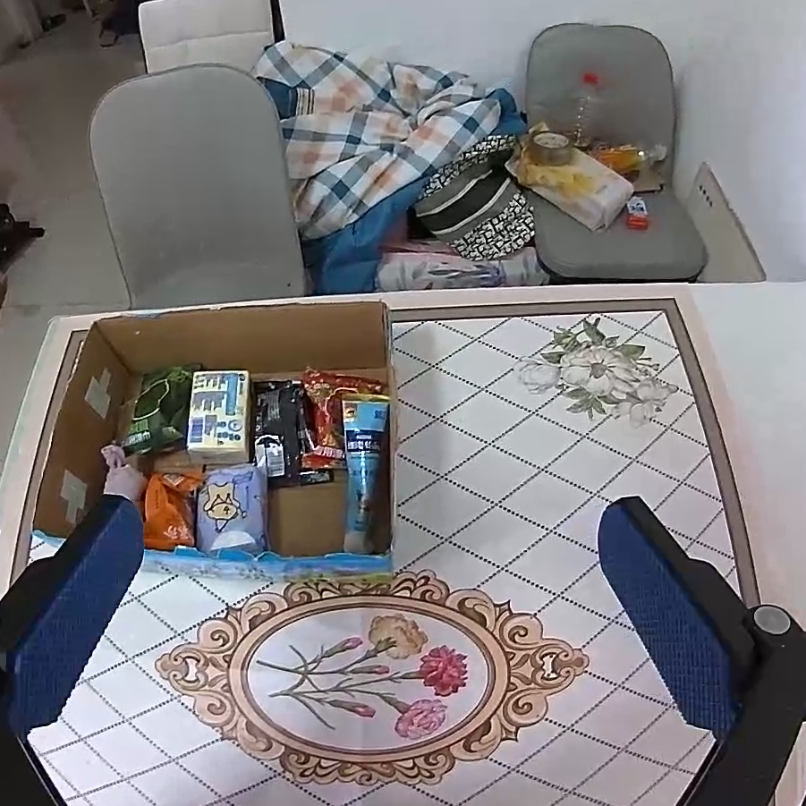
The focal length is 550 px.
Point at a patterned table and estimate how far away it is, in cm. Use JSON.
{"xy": [553, 496], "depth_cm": 52.2}
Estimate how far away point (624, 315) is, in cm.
64.2
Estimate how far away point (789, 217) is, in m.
0.76
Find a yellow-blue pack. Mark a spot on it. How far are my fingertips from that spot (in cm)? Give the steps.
Where the fingertips would meet: at (373, 494), depth ≈ 12.9 cm
Yellow-blue pack: at (219, 411), depth ≈ 55.1 cm
Forward = object depth - fingertip depth = 55.1 - 12.9 = 42.2 cm
Right of the fingertips ≈ -15.4 cm
Down from the fingertips ≈ 3.5 cm
Distance = √(forward² + right² + down²) = √(42.2² + (-15.4)² + 3.5²) = 45.1 cm
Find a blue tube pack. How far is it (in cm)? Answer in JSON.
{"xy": [367, 461], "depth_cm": 49.2}
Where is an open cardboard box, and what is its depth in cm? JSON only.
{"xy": [231, 322], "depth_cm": 56.5}
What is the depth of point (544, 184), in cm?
115.1
